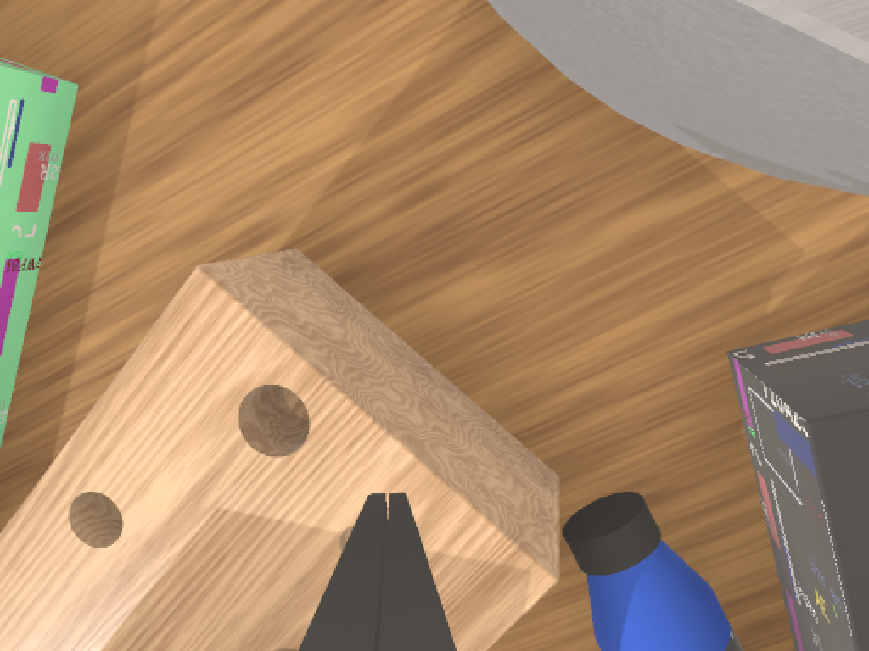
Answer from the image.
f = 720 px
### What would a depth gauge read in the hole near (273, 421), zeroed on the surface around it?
3.4 cm

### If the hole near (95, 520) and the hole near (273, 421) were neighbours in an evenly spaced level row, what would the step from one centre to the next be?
6.6 cm

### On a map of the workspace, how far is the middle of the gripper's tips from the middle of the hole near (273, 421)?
4.6 cm

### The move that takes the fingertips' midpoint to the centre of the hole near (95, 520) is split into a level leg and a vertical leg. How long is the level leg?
11.0 cm

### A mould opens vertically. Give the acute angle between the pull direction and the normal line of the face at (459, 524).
0°

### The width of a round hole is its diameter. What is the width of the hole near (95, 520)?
1.8 cm

